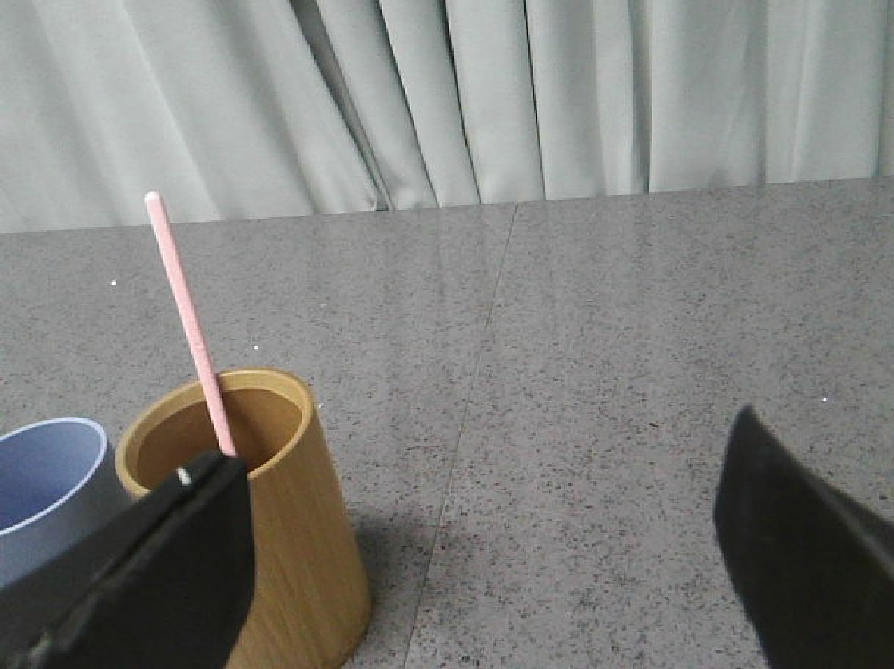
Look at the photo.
Looking down the gripper's axis, how far ahead of the tips is the pink chopstick at pixel [188, 323]?
Around 172mm to go.

Where is the bamboo holder at pixel [304, 552] relative to my fingertips, in my own frame?
The fingertips need to go 71mm to the left, 133mm down and 148mm forward.

how far do the fingers have to go forward to get to the blue cup at pixel [46, 490]
Roughly 219mm.

Estimate the left/right move needed to align the gripper with the blue cup at pixel [46, 490].
Roughly 221mm to the left.

Would the gripper have to move left or right to meet the pink chopstick at pixel [188, 323]?
Left!

